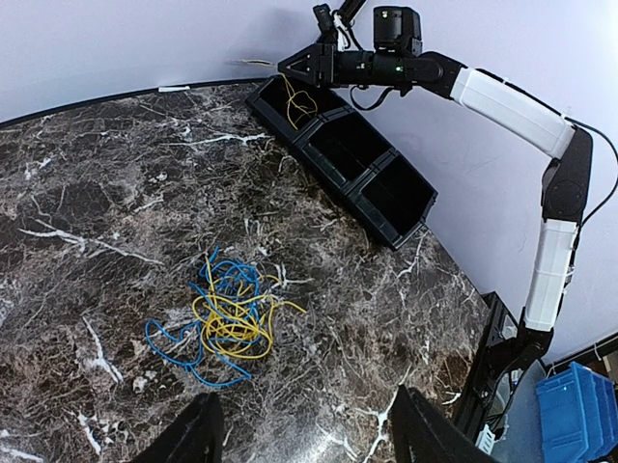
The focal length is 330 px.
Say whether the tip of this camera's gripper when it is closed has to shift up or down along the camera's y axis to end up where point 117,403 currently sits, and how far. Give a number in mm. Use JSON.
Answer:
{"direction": "down", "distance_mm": 99}

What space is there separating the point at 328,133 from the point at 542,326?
0.496 metres

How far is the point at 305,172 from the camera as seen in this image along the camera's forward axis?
560mm

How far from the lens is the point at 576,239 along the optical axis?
0.356 meters

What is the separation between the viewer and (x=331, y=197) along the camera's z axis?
55.7 cm

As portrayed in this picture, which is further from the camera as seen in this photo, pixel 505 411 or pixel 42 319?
pixel 505 411

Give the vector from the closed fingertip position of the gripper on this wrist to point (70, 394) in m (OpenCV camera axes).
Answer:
(-0.206, 0.089, 0.127)

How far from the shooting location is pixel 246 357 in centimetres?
30.2

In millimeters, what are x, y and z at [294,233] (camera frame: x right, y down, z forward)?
(-10, 1, 468)

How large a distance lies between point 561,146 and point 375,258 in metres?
0.335

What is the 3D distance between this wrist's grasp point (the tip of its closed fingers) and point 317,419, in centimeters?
28.2

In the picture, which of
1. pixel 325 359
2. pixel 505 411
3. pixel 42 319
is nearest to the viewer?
pixel 42 319

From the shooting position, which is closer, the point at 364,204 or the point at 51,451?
the point at 51,451

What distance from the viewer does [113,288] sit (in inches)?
11.64

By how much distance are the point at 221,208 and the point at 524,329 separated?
0.505 meters

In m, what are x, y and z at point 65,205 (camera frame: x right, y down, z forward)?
(-0.266, -0.030, 0.307)

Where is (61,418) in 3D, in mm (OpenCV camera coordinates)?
(-208, 160, 203)

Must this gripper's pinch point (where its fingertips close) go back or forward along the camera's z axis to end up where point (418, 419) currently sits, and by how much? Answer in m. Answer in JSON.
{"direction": "back", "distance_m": 0.022}

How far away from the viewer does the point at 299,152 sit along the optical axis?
539mm

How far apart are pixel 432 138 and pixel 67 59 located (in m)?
0.703

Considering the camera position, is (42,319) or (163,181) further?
(163,181)

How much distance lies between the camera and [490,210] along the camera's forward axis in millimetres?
653

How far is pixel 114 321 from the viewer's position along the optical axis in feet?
0.915

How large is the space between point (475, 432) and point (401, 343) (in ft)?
0.718

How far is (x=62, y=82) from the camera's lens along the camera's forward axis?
35.7 cm

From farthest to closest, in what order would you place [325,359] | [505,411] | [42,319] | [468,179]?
[468,179], [505,411], [325,359], [42,319]

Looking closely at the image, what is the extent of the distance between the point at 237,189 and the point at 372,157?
30.4cm
